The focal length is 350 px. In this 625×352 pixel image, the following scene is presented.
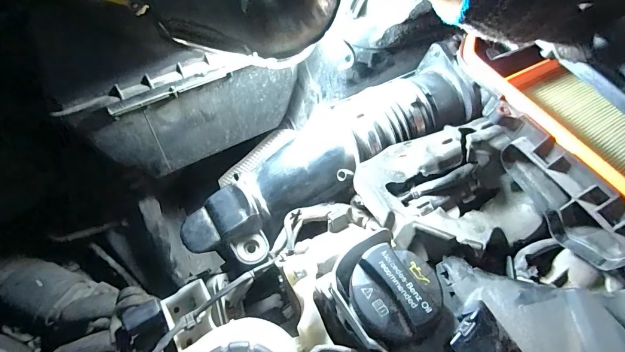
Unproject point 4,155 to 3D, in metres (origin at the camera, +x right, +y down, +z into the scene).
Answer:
(-0.354, -0.024, 0.409)

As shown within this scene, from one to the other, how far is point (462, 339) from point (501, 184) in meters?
0.167

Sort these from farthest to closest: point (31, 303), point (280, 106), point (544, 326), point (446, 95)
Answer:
point (31, 303) > point (280, 106) > point (446, 95) > point (544, 326)

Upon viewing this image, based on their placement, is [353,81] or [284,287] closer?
[284,287]

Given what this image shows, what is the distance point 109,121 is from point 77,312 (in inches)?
9.97

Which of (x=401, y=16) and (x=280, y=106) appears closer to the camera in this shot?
(x=401, y=16)

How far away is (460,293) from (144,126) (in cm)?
30.0

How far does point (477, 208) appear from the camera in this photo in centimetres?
31.0

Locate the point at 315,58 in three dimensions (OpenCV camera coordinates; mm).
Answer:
(4, -135, 398)

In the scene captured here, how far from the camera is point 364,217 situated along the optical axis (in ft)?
1.043

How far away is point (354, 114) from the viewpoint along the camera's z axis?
312mm

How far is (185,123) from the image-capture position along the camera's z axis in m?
0.350

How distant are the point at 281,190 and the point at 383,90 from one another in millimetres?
141

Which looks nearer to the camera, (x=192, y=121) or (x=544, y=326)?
(x=544, y=326)

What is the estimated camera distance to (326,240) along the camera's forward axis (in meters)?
0.313

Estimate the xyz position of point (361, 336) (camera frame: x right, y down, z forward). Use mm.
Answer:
(32, 103, 223)

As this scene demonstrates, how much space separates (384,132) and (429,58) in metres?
0.108

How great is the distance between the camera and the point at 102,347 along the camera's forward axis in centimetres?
39.3

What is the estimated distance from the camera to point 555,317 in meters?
0.240

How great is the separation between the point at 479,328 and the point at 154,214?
392mm

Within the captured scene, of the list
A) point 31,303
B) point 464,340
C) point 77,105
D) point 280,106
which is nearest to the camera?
point 464,340

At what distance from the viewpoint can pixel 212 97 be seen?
336 millimetres

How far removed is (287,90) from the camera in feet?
1.276
